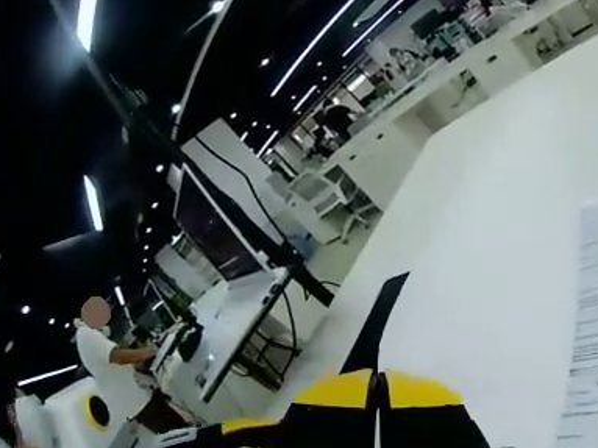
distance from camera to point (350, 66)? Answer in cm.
I'd estimate 555.3 cm.
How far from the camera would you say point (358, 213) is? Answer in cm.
Maybe 336.4 cm.
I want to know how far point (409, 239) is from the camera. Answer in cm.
Approximately 58.8 cm.
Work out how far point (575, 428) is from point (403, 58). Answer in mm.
Approximately 6296 mm.
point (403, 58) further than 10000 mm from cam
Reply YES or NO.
NO
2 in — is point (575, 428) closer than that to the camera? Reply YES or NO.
NO
